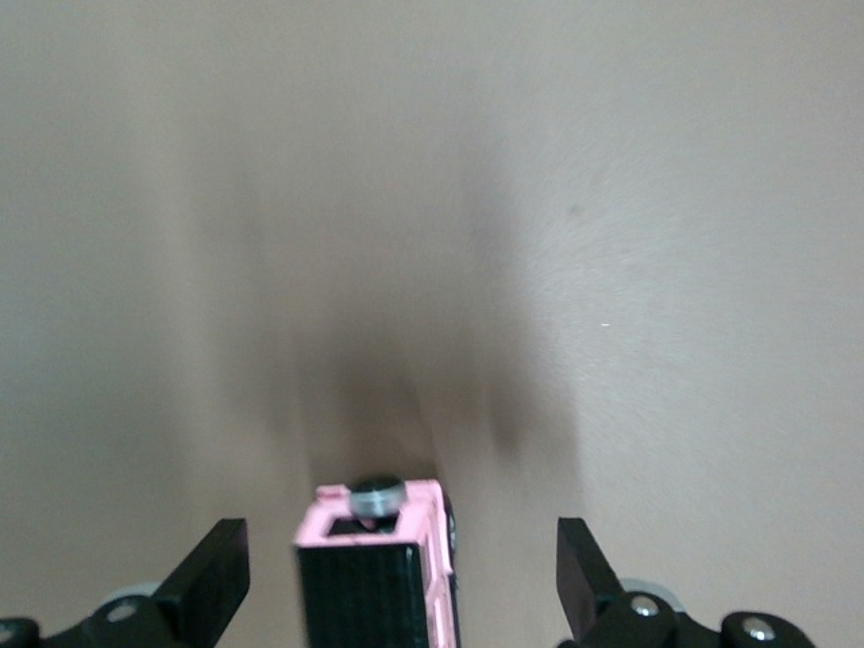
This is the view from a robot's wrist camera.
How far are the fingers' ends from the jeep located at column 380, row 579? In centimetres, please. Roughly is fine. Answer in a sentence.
The straight-line distance between the gripper tips and the jeep located at column 380, row 579 is 2 cm.
